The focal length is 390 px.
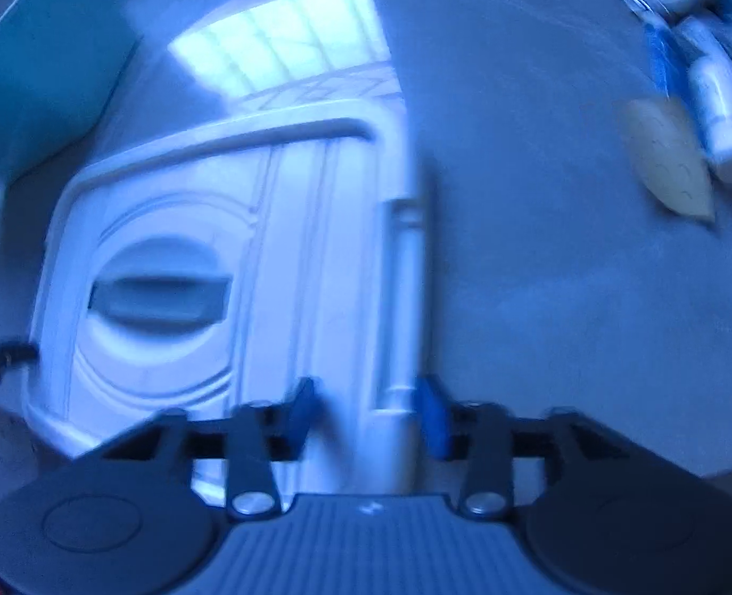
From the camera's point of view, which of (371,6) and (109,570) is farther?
(371,6)

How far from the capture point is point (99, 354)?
187 mm

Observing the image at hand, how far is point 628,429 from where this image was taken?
13.9cm

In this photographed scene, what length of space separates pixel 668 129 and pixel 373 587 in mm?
236

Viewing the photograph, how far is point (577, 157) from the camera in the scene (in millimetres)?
174

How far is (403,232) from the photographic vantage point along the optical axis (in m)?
0.154

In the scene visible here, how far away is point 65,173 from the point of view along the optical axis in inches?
12.14

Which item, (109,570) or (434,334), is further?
(434,334)

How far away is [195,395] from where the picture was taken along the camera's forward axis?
162mm

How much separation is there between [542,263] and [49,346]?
305 mm

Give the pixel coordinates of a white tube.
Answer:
[725, 110]

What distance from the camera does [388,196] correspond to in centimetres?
15.4

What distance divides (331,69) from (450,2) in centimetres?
10.5

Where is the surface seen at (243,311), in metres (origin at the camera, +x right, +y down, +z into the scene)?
(-0.054, 0.006, 0.167)

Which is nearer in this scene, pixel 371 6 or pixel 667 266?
pixel 667 266

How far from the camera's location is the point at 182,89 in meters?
0.278

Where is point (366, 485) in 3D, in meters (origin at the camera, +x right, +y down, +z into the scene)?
(0.000, 0.066, 0.128)

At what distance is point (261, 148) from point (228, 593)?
0.634 ft
